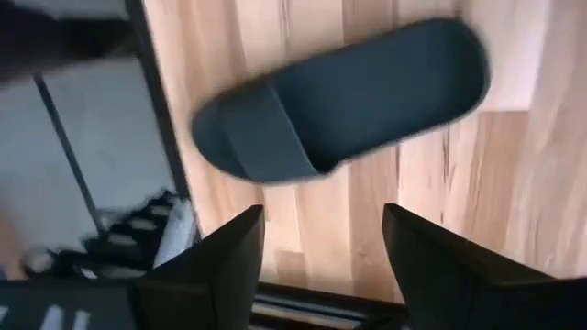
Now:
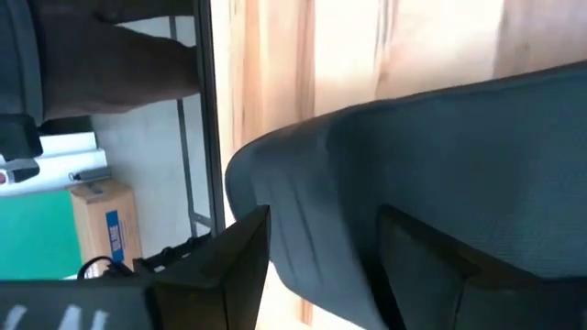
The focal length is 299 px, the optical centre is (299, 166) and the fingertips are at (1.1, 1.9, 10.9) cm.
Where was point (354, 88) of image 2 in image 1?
[272, 52]
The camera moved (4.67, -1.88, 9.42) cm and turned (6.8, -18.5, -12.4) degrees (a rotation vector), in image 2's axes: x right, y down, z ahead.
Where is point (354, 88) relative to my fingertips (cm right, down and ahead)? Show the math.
In image 1: (272, 52)
Lens distortion: small
Without the rotation = (272, 52) rotated by (-6.8, 18.5, 12.4) degrees = (390, 95)
Shift in x = 390 - 354 = 36 px
Pixels from centre = 390 - 299 = 91 px
Depth = (focal length * move right - pixels from centre * move ahead) / shift = (299 * 4.67 - 91 * 9.42) / 36 = (1396.33 - 857.22) / 36 = 539.11 / 36 = 15.0 cm
Right of the camera = (x - centre x) * depth / focal length = (354 - 299) * 15.0 / 299 = 2.8 cm
Down from the camera = (y - centre y) * depth / focal length = (88 - 166) * 15.0 / 299 = -3.9 cm
From the fingertips = (right, down, depth) - fingertips = (2.8, -3.9, 15.0) - (1.1, 1.9, 10.9) = (1.7, -5.8, 4.1) cm
Would closing now pinch that exact spot? no
